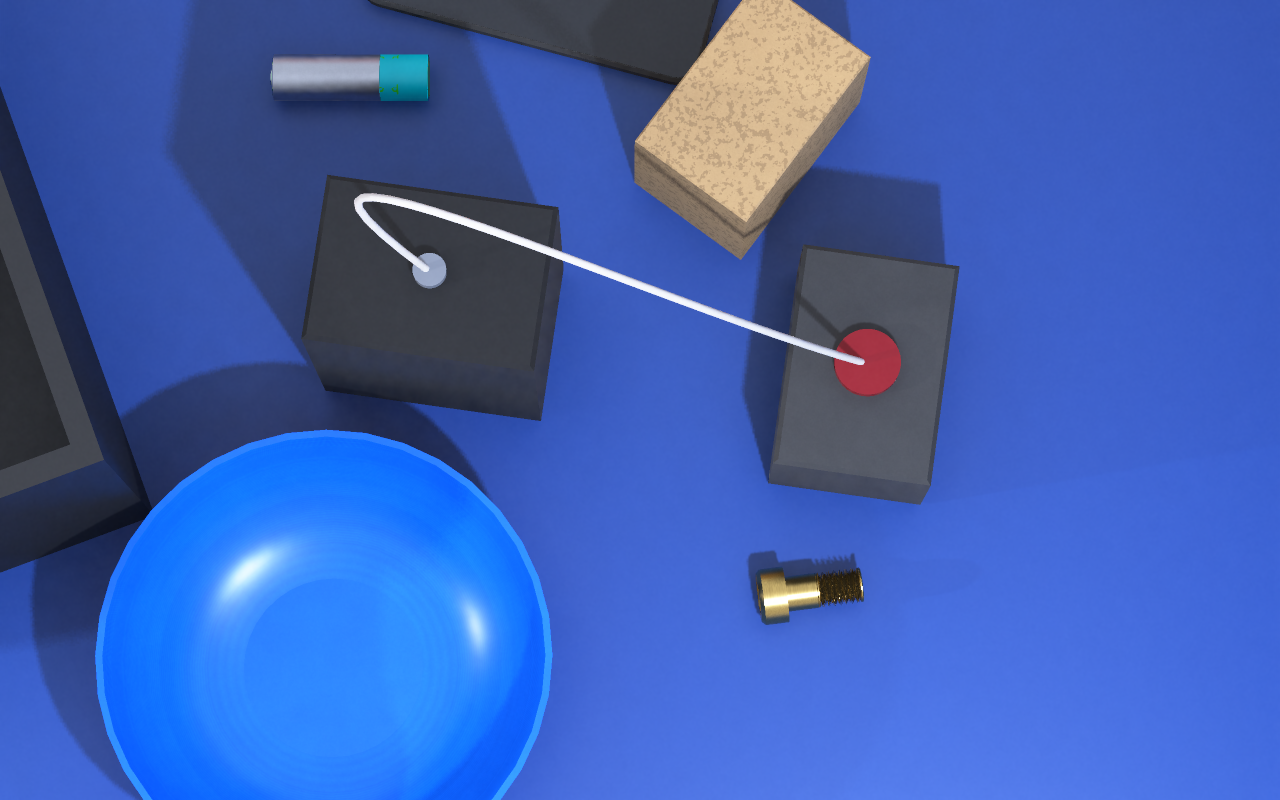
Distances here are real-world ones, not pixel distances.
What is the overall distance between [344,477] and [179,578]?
0.278 feet

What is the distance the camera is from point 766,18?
168.9 cm

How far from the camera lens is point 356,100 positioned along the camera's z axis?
175.9cm

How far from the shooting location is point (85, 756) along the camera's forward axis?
1.722m

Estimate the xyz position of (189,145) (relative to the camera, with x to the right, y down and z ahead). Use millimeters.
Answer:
(-203, -115, 1766)

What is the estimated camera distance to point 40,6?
1.776 meters

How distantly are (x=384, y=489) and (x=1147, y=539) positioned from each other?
33.9 cm

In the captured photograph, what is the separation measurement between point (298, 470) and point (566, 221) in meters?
0.169

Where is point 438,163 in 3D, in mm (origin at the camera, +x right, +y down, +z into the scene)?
(-91, -107, 1765)

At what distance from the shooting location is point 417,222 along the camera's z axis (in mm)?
1623

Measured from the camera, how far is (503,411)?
5.683 ft

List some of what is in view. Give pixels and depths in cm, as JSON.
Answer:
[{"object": "bolt", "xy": [803, 592], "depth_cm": 171.4}, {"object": "box", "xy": [749, 120], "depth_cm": 168.2}]

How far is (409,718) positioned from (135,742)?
0.122 meters

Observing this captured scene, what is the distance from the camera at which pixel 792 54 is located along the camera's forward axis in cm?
168.7

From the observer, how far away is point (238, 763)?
1.713 meters
